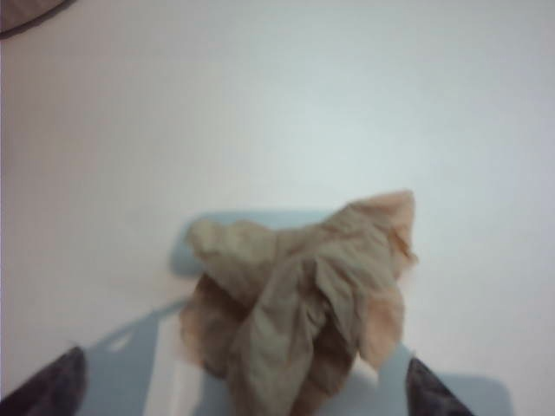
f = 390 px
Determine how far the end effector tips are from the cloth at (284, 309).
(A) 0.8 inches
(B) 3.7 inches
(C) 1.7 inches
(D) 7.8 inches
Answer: (A)
